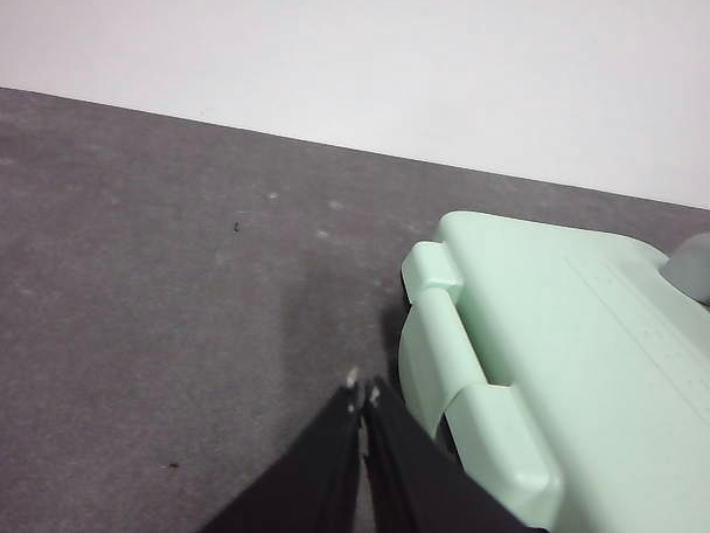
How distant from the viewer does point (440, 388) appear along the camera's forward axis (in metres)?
0.232

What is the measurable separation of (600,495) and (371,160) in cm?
55.7

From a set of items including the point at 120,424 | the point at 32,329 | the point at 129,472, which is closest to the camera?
the point at 129,472

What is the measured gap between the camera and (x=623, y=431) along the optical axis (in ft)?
0.637

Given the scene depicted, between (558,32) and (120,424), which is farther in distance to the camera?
(558,32)

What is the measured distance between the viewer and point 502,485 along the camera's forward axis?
18.3cm

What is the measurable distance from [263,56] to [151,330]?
0.431m

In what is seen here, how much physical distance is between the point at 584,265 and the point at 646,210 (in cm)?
50.9

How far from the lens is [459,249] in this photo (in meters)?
0.309

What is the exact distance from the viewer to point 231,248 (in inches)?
16.50

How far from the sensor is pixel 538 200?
68.3 centimetres

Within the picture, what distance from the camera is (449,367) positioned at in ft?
0.766

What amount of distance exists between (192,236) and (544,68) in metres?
0.510

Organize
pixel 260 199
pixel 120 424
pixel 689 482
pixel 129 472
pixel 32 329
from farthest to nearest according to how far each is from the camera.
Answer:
pixel 260 199 > pixel 32 329 > pixel 120 424 > pixel 129 472 > pixel 689 482

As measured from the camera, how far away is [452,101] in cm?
69.3

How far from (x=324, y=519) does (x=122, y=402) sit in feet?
0.749

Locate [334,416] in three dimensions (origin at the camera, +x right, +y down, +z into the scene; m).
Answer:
(-0.004, 0.028, 0.098)

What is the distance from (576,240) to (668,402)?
0.156 meters

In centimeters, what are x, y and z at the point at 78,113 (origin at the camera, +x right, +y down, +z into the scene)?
(-30.7, -17.0, 59.9)

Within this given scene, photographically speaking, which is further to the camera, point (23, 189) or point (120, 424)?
point (23, 189)

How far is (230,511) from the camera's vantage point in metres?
0.072

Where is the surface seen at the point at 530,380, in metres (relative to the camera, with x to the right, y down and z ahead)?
(0.071, 0.046, 0.214)

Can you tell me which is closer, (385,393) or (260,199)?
(385,393)
